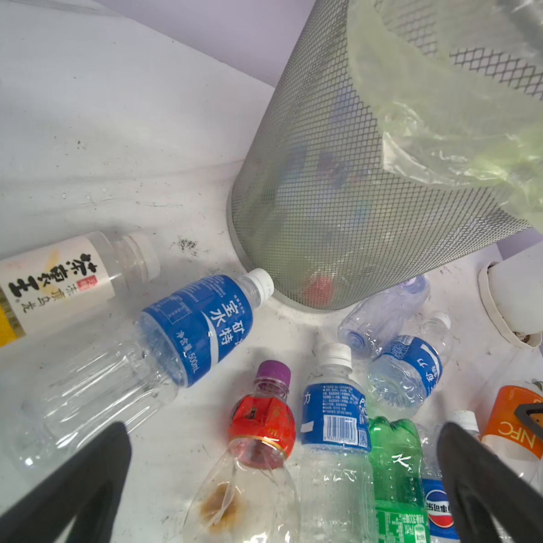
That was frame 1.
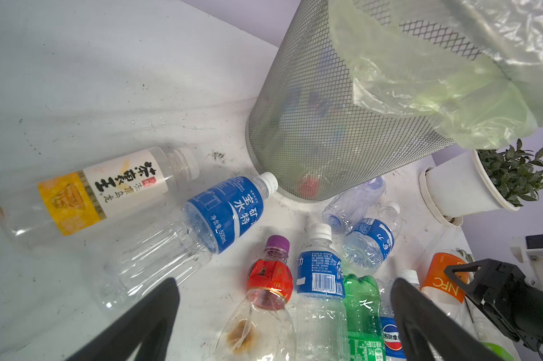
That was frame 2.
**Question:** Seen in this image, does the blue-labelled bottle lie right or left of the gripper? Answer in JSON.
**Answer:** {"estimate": "left"}

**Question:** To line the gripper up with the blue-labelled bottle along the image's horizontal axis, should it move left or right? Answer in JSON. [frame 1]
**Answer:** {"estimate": "left"}

